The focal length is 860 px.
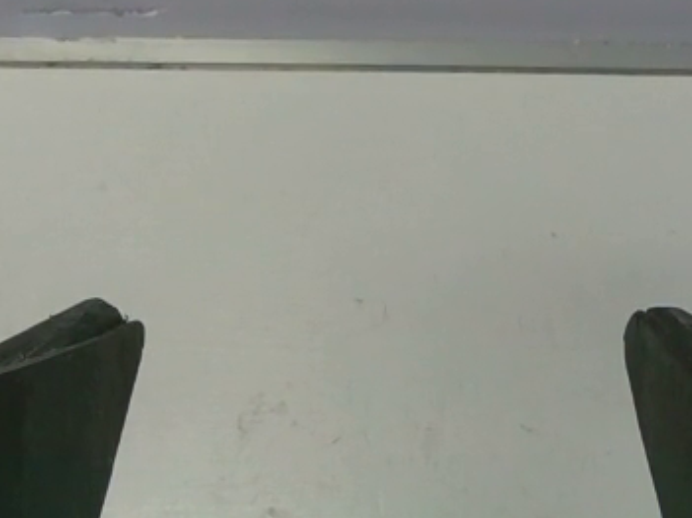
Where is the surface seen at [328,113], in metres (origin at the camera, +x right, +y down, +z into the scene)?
(-0.011, -0.097, 0.565)

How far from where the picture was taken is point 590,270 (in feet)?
1.677

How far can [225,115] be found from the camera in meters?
0.567

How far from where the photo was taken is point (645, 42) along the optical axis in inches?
23.10

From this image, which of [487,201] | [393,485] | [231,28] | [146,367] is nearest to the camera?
[393,485]

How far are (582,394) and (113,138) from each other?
1.097 feet

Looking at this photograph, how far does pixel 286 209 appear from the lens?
1.760 ft

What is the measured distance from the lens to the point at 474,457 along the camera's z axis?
47.0 cm

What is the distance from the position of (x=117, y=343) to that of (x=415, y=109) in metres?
0.440

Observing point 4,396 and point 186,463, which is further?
point 186,463

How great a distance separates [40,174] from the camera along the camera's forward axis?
0.555 m

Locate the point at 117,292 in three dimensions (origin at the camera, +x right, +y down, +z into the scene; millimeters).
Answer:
(-135, 20, 519)

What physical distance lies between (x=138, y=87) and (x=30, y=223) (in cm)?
11.5

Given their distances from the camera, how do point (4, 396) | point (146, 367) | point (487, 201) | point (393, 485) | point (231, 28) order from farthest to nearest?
point (231, 28) > point (487, 201) > point (146, 367) > point (393, 485) > point (4, 396)

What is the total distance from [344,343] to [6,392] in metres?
0.398

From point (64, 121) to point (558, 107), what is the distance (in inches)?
12.89

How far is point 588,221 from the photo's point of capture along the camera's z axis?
0.524m

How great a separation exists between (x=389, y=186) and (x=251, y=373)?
0.145 metres

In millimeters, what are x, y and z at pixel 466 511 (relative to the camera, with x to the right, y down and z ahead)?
(65, 134, 459)

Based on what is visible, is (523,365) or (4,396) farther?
(523,365)

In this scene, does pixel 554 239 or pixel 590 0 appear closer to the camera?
pixel 554 239

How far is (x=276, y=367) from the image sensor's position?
0.495 meters

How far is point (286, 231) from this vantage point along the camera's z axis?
0.530 m
